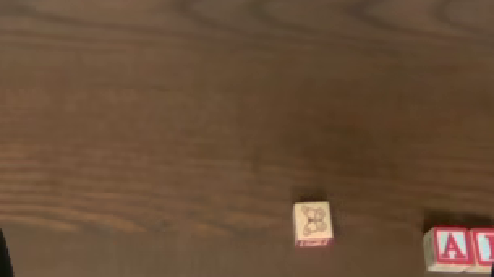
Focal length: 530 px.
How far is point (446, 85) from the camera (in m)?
0.538
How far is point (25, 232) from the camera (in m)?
0.469
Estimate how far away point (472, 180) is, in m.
0.487
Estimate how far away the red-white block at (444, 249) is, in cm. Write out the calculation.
True size ~ 3.5 cm
Edge pixels: (425, 249), (470, 249)
Size in pixels = 470 - 425 = 45 px
Depth = focal length * true size / size in pixels = 530 * 3.5 / 45 = 41.2 cm
